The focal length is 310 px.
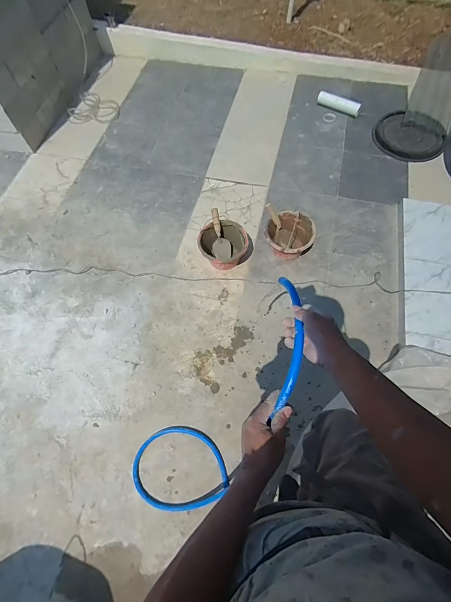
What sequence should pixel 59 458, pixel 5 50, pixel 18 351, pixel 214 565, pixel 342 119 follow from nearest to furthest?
pixel 214 565, pixel 59 458, pixel 18 351, pixel 5 50, pixel 342 119

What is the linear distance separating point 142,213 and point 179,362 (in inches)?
36.42

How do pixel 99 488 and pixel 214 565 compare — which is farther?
pixel 99 488

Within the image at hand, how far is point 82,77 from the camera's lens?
7.255ft

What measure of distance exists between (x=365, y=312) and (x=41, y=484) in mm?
1588

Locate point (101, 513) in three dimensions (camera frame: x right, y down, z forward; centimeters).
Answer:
(-46.9, 80.4, 116.9)

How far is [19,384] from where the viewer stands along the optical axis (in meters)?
1.391

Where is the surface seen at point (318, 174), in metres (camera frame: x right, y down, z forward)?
(0.574, -0.776, 1.920)

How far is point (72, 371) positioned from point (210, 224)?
37.21 inches

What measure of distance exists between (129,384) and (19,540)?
25.72 inches

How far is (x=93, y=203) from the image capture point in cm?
183.0

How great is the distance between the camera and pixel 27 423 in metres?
1.308

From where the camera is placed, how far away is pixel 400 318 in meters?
1.442

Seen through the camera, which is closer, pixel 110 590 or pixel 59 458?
pixel 110 590

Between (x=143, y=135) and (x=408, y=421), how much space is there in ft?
7.295

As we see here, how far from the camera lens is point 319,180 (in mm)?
1904

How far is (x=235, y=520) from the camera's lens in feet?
1.357

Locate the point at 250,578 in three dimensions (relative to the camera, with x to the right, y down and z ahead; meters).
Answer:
(0.026, 0.300, 0.335)

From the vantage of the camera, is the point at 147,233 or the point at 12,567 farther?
the point at 147,233

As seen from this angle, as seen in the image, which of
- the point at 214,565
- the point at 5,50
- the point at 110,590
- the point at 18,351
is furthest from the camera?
the point at 5,50

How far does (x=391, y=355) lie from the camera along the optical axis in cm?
139.2

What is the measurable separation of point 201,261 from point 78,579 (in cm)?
136.7

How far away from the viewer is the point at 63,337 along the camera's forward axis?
1.485 m
